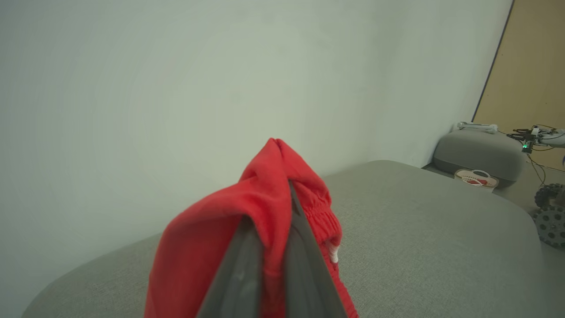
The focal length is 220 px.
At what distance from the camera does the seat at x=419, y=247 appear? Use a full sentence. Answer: The seat at x=419, y=247 appears at a camera distance of 37.7 centimeters.
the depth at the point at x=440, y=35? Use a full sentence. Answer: The distance from the camera to the point at x=440, y=35 is 70.3 centimeters.
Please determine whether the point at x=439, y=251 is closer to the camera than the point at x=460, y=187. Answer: yes
